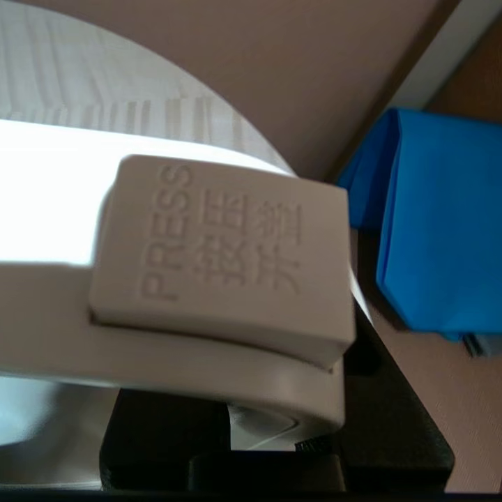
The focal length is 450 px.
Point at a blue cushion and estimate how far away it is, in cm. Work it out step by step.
Position in the image: (477, 192)
Opposite edges: (451, 333), (483, 122)
Size in pixels = sqrt((483 - 451)**2 + (333 - 122)**2) = 213 px
Physical size ~ 24.3 cm
Depth = focal length * physical size / size in pixels = 450 * 24.3 / 213 = 51.3 cm
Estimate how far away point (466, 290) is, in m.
0.507
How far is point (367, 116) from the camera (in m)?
0.589
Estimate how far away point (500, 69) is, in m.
0.492
